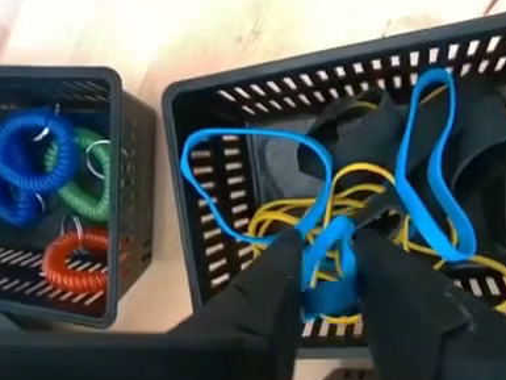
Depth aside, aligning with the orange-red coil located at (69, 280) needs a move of 115 mm to the left and 61 mm down.
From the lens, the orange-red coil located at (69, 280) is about 203 mm away.
